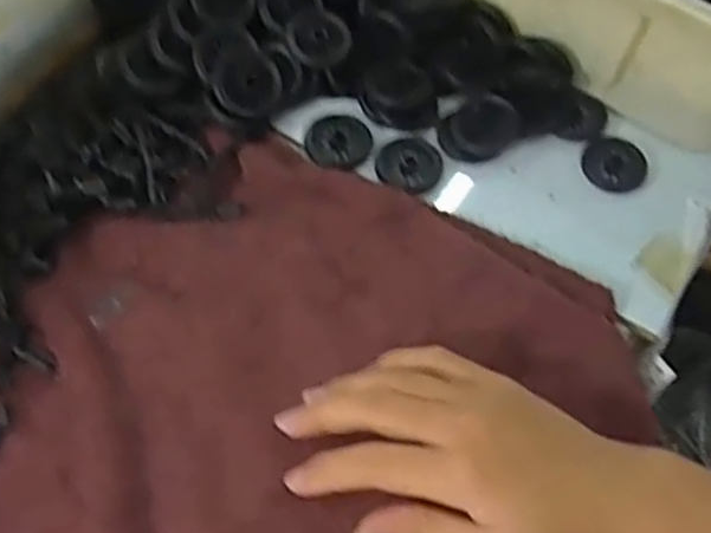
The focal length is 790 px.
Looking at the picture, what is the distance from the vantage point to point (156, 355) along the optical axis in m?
0.37

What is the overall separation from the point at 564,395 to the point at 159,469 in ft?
0.62

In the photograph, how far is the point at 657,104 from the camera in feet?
1.45

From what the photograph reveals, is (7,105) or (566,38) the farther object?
(566,38)

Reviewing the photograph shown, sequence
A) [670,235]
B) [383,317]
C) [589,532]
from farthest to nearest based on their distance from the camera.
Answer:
[670,235]
[383,317]
[589,532]

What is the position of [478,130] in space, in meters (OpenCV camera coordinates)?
(0.070, -0.077, 0.446)

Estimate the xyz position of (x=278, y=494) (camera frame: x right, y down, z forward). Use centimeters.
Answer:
(-3.4, 10.0, 34.3)

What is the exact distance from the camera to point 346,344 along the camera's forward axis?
1.253 feet

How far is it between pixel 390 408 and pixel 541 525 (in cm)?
7.7

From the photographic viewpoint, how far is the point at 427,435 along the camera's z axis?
0.32 m

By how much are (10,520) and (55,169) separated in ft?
0.55

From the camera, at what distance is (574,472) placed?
0.33 metres

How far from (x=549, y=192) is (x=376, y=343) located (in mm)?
140

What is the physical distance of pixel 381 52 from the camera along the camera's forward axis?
1.491 feet

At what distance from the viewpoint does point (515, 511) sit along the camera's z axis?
0.32 meters

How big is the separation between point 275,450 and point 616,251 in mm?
213

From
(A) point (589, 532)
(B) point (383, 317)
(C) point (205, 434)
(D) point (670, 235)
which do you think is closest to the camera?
(A) point (589, 532)

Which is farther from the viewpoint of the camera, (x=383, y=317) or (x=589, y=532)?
(x=383, y=317)

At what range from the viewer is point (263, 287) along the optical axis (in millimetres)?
390

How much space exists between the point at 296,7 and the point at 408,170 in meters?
0.12

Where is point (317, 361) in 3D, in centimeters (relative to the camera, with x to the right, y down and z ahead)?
(-1.8, 4.5, 37.4)

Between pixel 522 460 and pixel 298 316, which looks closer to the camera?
pixel 522 460

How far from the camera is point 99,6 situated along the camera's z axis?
430 millimetres
